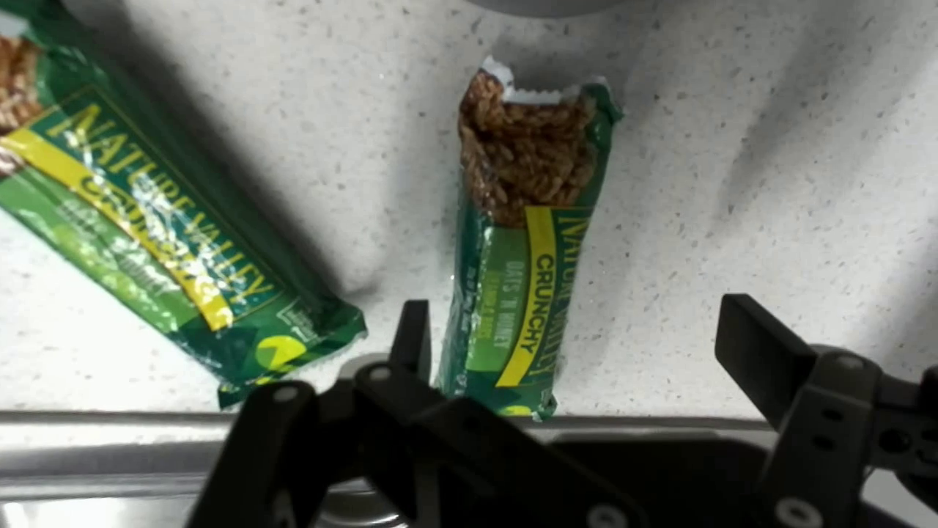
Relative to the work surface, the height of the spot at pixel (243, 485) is 10 cm.
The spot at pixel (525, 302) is 3 cm above the work surface.
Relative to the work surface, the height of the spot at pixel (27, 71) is 2 cm.
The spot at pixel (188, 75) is 0 cm above the work surface.
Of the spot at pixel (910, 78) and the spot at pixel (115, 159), the spot at pixel (910, 78) is lower.
